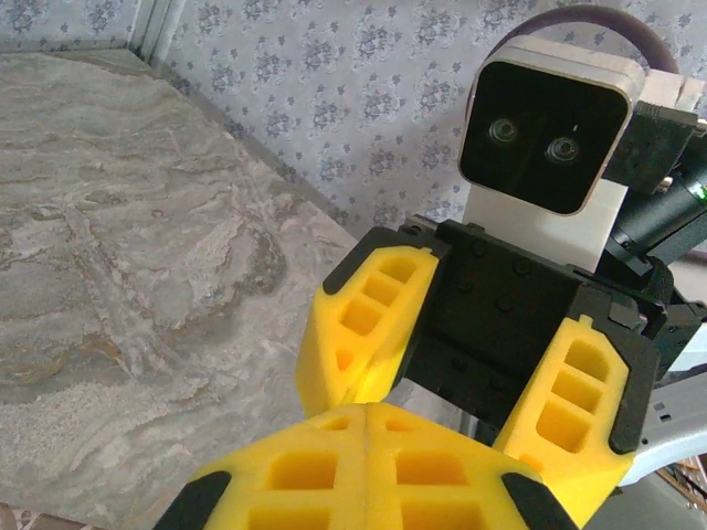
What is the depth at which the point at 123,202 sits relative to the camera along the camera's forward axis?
1.512ft

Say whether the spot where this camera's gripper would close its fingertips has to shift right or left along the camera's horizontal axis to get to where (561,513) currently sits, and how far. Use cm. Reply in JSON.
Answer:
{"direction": "right", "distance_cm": 2.4}

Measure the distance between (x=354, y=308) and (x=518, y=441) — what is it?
5.4 centimetres

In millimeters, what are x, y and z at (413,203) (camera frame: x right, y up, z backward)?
(89, 100, -702)

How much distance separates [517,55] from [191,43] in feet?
2.374

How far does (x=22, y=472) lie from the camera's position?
27.3 cm

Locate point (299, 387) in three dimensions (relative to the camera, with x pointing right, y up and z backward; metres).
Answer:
(-0.017, -0.034, -0.122)

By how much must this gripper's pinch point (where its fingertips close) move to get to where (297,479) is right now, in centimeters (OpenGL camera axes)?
(-1.2, -0.1, 2.1)

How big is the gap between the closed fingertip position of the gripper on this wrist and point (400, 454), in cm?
2.5

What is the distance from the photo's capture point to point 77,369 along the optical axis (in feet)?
1.083

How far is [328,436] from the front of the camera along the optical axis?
0.243ft

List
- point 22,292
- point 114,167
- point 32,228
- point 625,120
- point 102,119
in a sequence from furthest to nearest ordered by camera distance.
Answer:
point 102,119, point 114,167, point 32,228, point 22,292, point 625,120

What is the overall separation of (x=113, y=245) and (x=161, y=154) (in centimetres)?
17.7

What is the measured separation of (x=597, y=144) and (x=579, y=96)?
15mm

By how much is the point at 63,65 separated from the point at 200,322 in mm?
403

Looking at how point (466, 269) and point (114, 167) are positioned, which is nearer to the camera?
point (466, 269)

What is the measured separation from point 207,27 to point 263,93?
5.16 inches

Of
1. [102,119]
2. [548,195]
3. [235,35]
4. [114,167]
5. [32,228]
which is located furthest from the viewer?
[235,35]

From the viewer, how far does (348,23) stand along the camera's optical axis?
611 mm

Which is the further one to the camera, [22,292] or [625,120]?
[22,292]

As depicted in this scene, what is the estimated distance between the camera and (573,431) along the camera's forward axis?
0.103 meters

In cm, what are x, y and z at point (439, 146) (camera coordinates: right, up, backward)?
(12.0, 17.9, -64.9)

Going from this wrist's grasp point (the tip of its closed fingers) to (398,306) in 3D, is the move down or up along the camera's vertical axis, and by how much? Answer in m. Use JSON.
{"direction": "up", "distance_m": 0.023}

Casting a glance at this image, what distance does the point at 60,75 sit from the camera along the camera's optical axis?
53.1 cm

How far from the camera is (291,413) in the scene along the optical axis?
0.414 metres

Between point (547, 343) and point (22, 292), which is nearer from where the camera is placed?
point (547, 343)

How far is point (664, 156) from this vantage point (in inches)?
4.78
